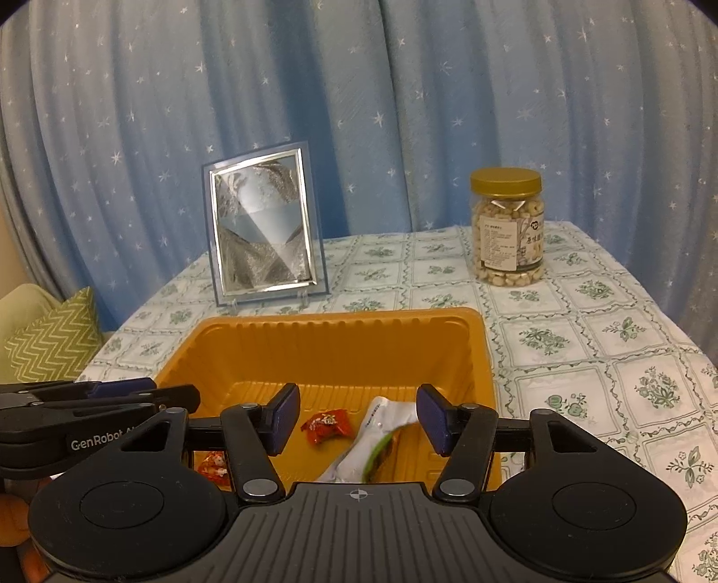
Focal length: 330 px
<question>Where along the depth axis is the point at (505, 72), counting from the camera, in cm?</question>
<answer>46.9 cm</answer>
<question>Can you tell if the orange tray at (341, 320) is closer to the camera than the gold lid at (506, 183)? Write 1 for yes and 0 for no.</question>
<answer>1</answer>
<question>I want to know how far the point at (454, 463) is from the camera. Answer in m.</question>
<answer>0.066 m</answer>
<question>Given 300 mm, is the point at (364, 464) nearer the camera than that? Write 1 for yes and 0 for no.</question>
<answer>1</answer>
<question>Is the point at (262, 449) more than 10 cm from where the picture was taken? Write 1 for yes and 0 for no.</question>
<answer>0</answer>
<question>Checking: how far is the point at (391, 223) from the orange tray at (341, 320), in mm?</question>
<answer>416 mm</answer>
